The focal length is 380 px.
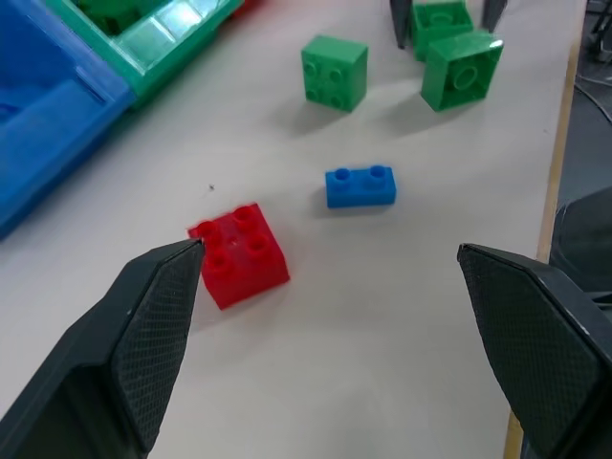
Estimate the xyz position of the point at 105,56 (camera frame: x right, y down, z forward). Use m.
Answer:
(-0.106, -0.093, 0.198)

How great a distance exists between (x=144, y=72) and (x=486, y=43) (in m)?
0.182

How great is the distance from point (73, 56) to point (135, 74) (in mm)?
29

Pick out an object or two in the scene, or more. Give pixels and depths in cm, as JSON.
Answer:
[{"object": "red block", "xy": [239, 254], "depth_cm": 14.7}, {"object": "small blue block", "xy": [360, 185], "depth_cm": 17.0}]

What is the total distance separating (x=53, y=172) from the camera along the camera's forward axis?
178 millimetres

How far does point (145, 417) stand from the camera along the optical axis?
2.59 inches

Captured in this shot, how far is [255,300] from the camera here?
14.9 centimetres

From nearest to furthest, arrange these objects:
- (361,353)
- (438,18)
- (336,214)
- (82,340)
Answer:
(82,340) → (361,353) → (336,214) → (438,18)

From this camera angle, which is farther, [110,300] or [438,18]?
[438,18]

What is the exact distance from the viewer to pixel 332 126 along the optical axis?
210 mm

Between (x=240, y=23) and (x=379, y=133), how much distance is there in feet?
0.541

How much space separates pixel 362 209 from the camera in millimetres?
171

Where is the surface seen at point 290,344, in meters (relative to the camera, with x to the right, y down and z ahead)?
(-0.006, 0.041, 0.136)

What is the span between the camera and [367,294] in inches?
5.65

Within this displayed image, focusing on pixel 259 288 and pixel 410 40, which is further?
pixel 410 40

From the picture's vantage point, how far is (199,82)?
25.0 centimetres

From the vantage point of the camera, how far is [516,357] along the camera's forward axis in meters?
0.076

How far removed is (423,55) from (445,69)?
0.049 meters
